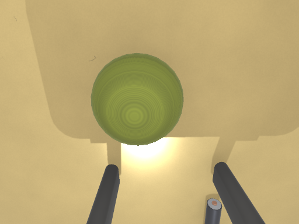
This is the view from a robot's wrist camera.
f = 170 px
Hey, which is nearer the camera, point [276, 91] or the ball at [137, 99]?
The ball at [137, 99] is the nearer one.
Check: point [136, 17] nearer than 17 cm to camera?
Yes.
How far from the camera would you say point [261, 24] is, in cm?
It's roughly 9.1 cm from the lens.
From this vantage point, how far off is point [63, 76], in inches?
Looks like 4.0 in.
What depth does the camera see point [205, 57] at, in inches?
It's roughly 3.8 in from the lens.
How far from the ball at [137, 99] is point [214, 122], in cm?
Roughly 6.8 cm.
